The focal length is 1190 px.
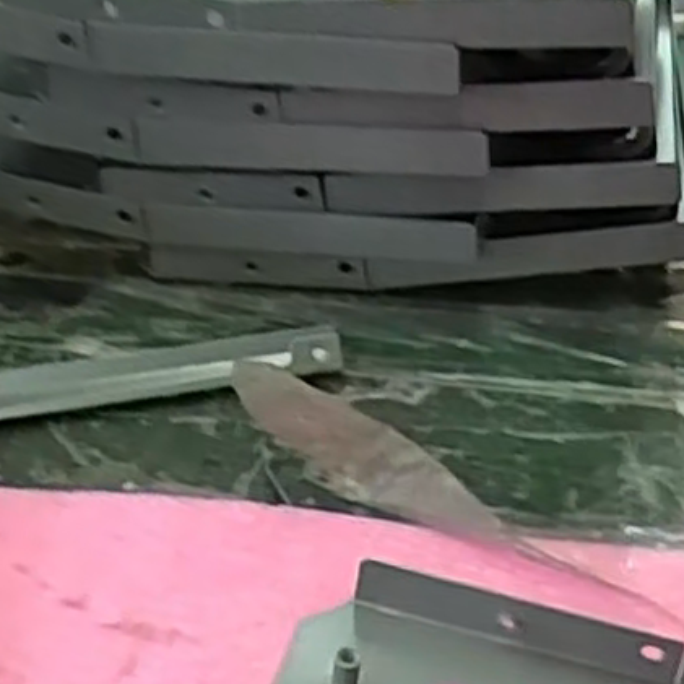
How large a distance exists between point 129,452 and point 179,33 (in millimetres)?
118

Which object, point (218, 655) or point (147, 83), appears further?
point (147, 83)

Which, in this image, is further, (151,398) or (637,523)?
(151,398)

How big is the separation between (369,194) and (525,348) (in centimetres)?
6.8

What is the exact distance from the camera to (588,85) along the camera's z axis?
1.059ft

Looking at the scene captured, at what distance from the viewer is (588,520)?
0.310 metres

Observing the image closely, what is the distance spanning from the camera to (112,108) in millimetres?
362

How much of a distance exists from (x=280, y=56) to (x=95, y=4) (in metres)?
0.054

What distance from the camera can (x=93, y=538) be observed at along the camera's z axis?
30.4 cm

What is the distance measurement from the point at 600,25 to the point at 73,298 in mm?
191

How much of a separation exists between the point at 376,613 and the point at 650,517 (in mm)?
91

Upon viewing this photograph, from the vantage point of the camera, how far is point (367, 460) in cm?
30.7

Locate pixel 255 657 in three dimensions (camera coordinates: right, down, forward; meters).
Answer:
(-0.019, 0.072, 0.275)

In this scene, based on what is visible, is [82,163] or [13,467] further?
[82,163]

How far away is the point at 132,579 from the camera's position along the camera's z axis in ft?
0.967

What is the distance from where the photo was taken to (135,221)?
15.23 inches

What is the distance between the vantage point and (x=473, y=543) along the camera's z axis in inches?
11.70

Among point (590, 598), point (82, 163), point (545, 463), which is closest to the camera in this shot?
point (590, 598)

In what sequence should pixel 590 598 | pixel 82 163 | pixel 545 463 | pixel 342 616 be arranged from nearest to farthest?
pixel 342 616
pixel 590 598
pixel 545 463
pixel 82 163

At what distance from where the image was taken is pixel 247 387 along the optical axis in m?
0.299

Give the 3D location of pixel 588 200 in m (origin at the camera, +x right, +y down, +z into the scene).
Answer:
(0.074, -0.043, 0.352)

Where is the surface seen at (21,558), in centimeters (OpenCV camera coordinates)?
(-7.8, 5.3, 30.1)

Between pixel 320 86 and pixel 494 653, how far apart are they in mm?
167
